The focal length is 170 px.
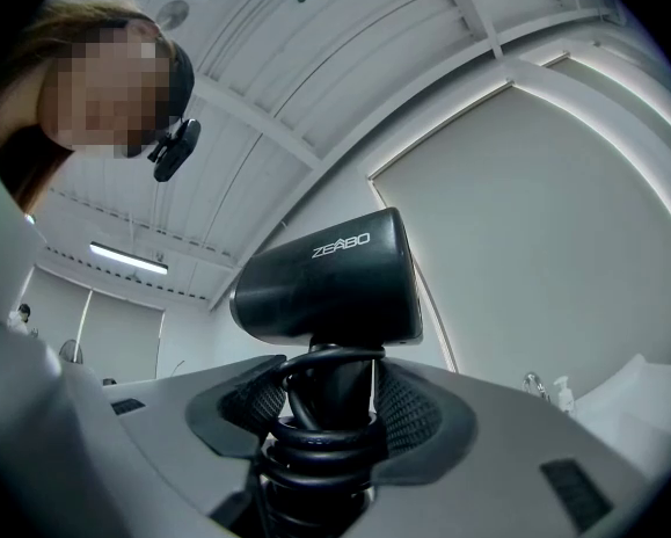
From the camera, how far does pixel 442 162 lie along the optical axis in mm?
1040

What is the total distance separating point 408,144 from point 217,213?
2.263 metres

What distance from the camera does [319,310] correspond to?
0.315 feet

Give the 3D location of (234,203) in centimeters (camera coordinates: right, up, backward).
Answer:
(-121.2, 79.4, -185.3)

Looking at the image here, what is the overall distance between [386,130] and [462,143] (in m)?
0.660

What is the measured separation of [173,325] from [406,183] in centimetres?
507.4

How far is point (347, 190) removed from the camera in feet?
4.686

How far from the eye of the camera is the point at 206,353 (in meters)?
3.325

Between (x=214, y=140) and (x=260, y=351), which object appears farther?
(x=260, y=351)

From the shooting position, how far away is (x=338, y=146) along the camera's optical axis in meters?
1.384

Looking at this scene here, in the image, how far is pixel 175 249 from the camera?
202.6cm

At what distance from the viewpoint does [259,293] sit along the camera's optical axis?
0.106m

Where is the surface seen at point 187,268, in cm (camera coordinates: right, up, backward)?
(-274.9, 0.7, -264.3)

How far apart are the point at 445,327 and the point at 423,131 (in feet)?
4.991

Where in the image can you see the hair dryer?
[327,278]

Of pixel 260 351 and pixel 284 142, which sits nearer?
pixel 284 142

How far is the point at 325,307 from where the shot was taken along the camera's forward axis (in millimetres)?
95

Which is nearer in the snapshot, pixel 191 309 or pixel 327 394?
pixel 327 394
